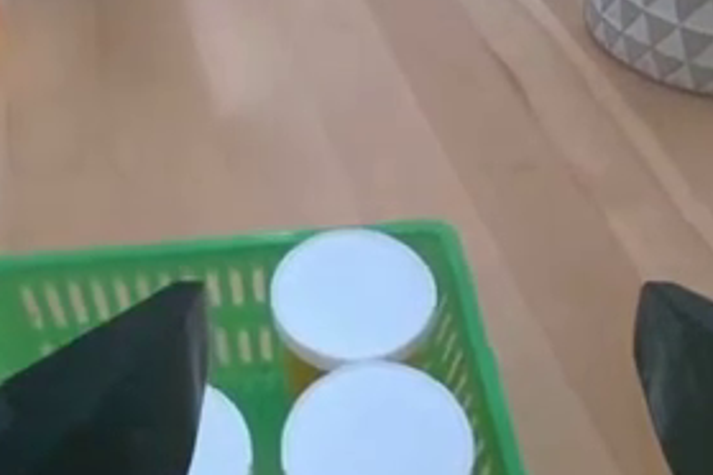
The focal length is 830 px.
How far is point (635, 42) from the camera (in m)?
0.395
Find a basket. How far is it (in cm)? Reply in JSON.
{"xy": [24, 300], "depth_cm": 25.1}
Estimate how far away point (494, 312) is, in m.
0.302
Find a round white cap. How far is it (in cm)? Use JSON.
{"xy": [351, 282], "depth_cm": 22.7}
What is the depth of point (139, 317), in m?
0.090
